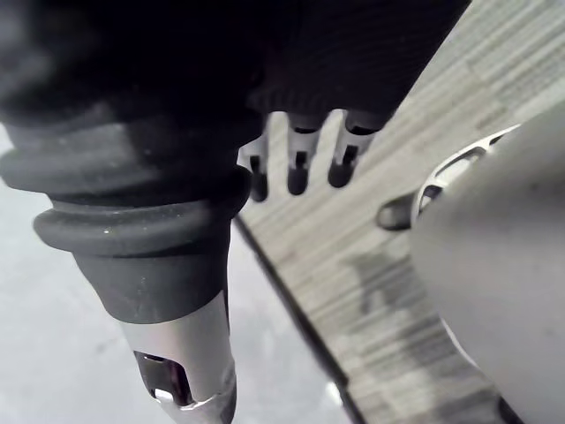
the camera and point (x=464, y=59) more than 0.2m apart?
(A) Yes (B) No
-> (A) Yes
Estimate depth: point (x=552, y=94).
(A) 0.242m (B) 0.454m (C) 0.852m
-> (B) 0.454m
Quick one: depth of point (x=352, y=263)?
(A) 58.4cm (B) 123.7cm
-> (A) 58.4cm
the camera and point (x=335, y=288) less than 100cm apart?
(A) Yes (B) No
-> (A) Yes
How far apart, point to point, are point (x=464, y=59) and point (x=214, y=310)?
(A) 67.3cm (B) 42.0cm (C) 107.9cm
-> (A) 67.3cm
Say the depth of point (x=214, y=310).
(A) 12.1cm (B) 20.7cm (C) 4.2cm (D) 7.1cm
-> (D) 7.1cm
